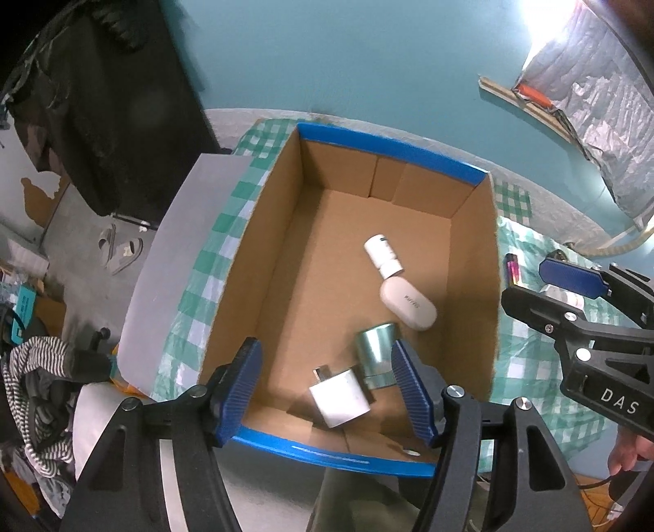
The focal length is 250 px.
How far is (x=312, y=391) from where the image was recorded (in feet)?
0.768

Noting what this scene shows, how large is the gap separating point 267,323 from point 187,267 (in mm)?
138

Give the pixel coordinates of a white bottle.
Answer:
(382,254)

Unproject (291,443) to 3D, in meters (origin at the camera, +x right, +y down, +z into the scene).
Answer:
(-0.025, 0.127, 0.158)

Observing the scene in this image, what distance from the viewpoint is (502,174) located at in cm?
72.9

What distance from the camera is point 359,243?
1.017 feet

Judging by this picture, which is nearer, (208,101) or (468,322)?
(468,322)

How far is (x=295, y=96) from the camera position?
0.718 meters

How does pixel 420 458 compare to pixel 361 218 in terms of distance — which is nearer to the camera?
pixel 420 458

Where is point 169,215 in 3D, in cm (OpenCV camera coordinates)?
(-24.2, -9.2, 32.6)

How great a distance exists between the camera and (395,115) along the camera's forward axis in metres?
0.694

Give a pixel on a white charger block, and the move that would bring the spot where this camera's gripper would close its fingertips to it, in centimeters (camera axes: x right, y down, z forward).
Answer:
(341, 396), offset (1.7, 8.5, 9.7)

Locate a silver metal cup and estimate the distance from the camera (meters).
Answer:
(378, 354), 0.233 meters

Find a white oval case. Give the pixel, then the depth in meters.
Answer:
(409,305), 0.258 meters

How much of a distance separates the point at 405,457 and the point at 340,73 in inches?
35.07

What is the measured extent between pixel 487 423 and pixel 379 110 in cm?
88.6

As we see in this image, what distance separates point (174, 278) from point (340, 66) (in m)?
0.738

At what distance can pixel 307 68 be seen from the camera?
1.947ft

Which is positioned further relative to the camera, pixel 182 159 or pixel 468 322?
pixel 182 159

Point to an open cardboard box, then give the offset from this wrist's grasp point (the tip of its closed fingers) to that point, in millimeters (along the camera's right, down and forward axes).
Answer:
(254,262), offset (-67, -47, 98)

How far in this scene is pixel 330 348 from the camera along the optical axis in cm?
27.1

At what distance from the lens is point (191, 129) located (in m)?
0.801
